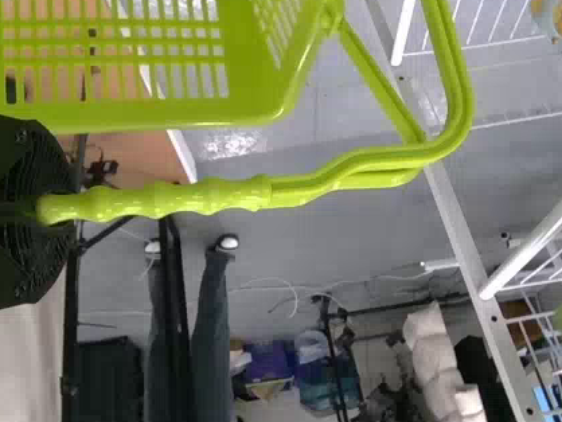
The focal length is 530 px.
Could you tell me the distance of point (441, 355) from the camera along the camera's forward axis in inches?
117.33

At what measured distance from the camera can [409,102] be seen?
0.57 m

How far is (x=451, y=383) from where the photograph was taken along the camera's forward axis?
2908 millimetres

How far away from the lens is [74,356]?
1.16 metres

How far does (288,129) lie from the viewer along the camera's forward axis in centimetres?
175.2

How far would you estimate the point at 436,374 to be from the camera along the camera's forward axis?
9.697 feet

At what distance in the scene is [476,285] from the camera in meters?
0.47

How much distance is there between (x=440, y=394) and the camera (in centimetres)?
291.6

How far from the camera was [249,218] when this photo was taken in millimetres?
2189
